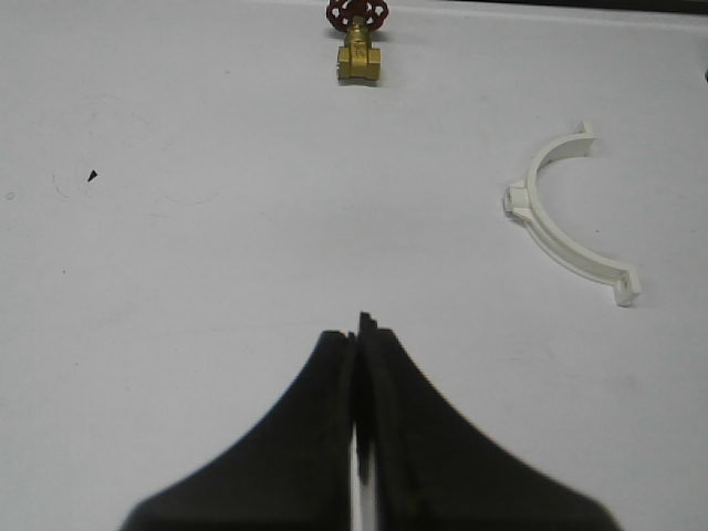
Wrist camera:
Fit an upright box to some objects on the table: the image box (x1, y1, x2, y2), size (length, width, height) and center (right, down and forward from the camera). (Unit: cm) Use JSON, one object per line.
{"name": "white curved plastic part", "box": [503, 122, 641, 306], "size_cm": [14.2, 7.5, 1.7], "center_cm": [14.4, -3.9, 38.4]}

